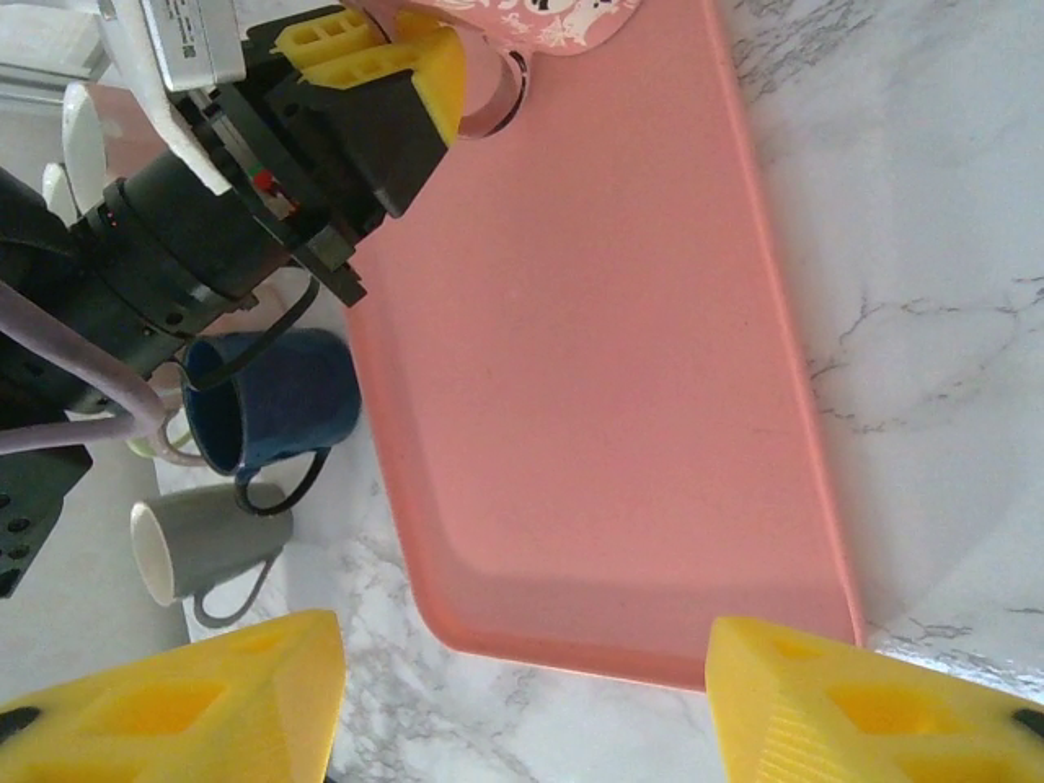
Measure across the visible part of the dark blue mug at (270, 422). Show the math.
Physical span ≈ 10.9 cm
Edge pixels: (192, 428), (358, 417)
Span in pixels = sqrt((358 - 192)^2 + (428 - 417)^2) = 166 px
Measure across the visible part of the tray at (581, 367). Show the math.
Physical span ≈ 27.1 cm
Edge pixels: (520, 115), (656, 681)
Span in pixels = sqrt((656 - 520)^2 + (681 - 115)^2) = 582 px
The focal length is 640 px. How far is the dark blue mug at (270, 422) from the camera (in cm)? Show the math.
Depth = focal length * physical span / span in pixels = 640 * 10.9 / 166 = 42.0 cm
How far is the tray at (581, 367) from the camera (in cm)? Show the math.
Depth = focal length * physical span / span in pixels = 640 * 27.1 / 582 = 29.8 cm
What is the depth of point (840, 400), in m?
0.227
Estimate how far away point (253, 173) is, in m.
0.208
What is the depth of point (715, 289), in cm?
24.9
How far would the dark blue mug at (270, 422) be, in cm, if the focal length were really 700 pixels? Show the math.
Depth = focal length * physical span / span in pixels = 700 * 10.9 / 166 = 46.0 cm
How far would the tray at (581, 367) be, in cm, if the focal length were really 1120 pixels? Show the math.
Depth = focal length * physical span / span in pixels = 1120 * 27.1 / 582 = 52.2 cm
